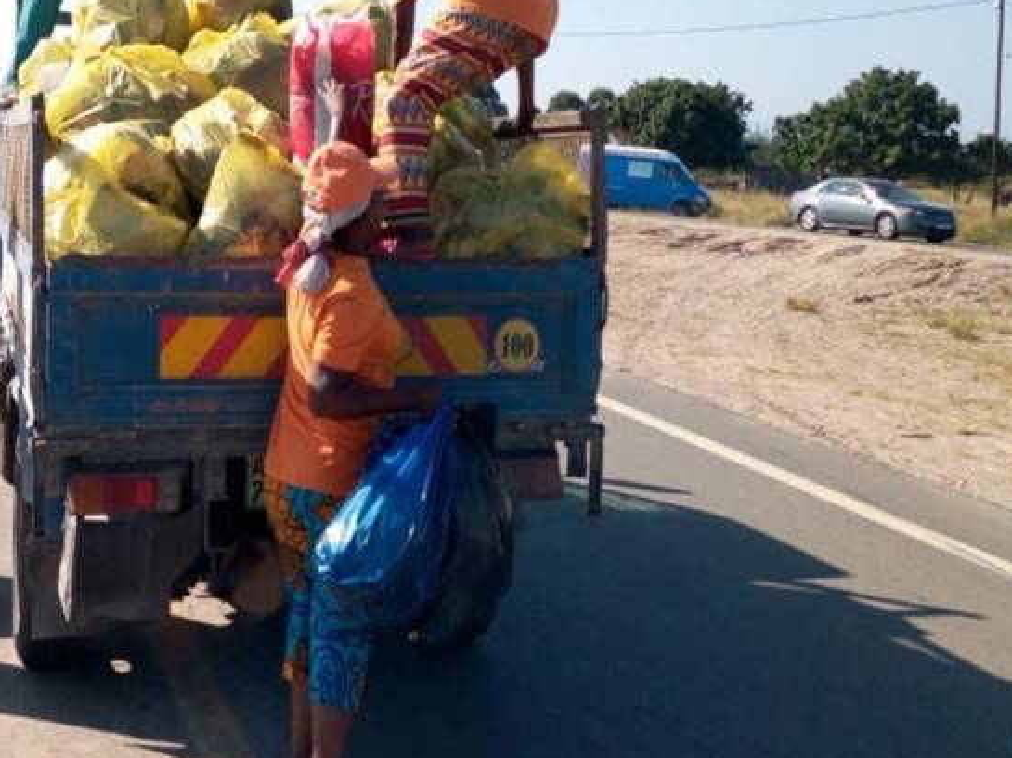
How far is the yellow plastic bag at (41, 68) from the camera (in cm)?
616.8
